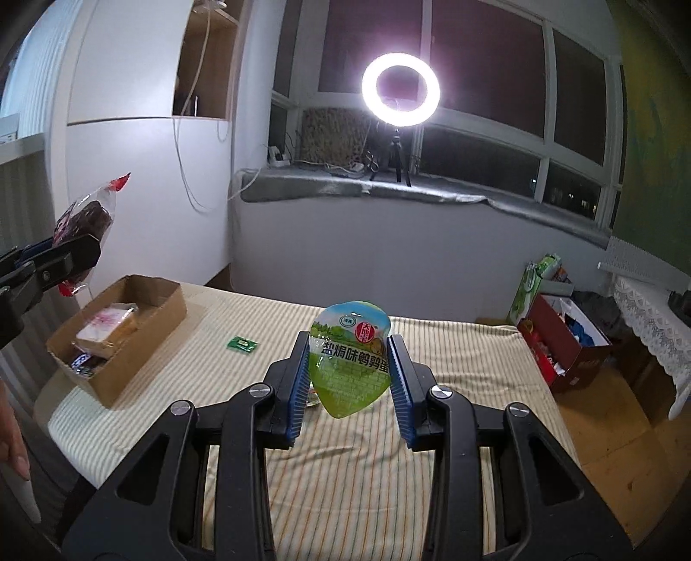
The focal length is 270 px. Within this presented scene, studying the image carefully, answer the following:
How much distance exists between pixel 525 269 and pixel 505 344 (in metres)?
0.58

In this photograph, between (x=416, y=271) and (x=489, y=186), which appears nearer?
(x=416, y=271)

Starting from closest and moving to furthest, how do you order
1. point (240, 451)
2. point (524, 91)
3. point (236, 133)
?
point (240, 451) < point (236, 133) < point (524, 91)

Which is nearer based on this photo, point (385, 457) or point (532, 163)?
point (385, 457)

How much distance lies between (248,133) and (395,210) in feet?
2.02

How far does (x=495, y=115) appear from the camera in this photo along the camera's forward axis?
122.8cm

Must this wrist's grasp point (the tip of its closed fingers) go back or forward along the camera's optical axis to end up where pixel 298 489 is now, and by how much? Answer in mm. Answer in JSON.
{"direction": "forward", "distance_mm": 68}

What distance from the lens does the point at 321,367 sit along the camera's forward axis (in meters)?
0.10

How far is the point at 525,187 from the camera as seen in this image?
1.38 metres

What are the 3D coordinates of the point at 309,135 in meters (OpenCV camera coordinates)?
(-0.215, -0.780, 1.359)

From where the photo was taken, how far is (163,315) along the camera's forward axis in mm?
350

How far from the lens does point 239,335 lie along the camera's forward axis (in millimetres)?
402

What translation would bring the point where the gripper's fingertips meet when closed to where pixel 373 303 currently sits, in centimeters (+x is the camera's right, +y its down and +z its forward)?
(9.7, 7.4, 83.5)

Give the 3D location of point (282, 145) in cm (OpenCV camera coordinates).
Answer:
(-35.9, -70.8, 132.9)

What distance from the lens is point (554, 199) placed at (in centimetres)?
135.4

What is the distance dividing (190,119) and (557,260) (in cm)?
125.0

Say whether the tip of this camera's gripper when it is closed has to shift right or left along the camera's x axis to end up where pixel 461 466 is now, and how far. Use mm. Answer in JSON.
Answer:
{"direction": "right", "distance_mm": 25}

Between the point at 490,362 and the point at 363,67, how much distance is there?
5.205 feet

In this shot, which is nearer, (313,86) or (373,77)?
(373,77)

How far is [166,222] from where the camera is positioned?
556 mm

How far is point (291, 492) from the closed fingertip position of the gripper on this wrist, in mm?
200

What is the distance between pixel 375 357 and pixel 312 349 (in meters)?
0.03

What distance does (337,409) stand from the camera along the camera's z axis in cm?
9.9

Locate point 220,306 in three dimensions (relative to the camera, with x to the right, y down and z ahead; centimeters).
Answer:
(-24.1, 6.5, 46.7)

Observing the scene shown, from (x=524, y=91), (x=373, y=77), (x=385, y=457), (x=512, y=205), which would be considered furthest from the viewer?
(x=524, y=91)

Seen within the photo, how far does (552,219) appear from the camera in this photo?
0.76 meters

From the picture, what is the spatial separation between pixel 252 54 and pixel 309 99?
0.67 meters
